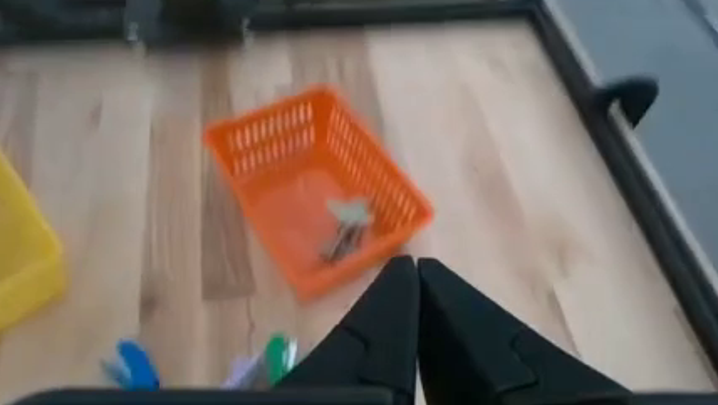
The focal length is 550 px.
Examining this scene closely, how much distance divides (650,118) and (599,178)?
150.8cm

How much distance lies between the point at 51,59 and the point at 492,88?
1.418ft

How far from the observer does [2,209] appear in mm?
413

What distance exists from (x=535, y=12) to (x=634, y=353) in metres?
0.376

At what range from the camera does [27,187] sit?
0.439m

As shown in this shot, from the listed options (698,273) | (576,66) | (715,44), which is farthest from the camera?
(715,44)

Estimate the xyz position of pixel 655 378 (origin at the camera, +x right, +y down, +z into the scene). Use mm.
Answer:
(209, 124, 384)

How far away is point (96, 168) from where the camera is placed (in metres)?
0.454

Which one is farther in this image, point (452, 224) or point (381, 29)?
point (381, 29)

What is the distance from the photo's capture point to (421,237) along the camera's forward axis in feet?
1.437

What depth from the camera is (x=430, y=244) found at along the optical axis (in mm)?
434

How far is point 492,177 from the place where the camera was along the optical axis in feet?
1.564

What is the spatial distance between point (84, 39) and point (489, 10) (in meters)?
0.422

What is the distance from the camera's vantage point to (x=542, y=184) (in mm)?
476

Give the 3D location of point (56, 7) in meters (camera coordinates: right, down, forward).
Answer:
(-0.301, -0.194, 0.535)

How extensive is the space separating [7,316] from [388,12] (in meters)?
0.439

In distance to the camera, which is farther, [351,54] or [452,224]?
[351,54]

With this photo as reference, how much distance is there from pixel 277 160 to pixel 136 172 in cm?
11.7

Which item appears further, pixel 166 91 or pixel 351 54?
pixel 351 54

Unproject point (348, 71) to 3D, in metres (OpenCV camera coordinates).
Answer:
(-0.011, -0.131, 0.540)

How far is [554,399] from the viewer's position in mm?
56

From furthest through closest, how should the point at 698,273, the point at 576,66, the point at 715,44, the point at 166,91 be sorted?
the point at 715,44 → the point at 576,66 → the point at 166,91 → the point at 698,273

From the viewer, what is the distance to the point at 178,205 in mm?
439
